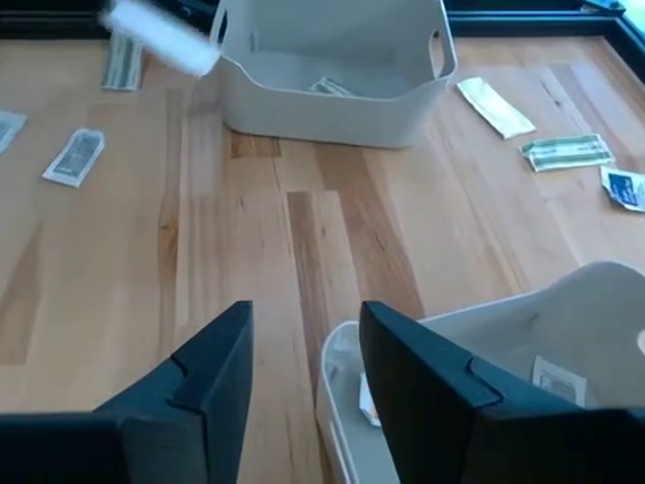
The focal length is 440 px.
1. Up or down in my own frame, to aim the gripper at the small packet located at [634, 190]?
You'd move down.
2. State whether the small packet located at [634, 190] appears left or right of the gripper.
Hmm, right.
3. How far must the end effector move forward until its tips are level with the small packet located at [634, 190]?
That'd be 11.0 inches.
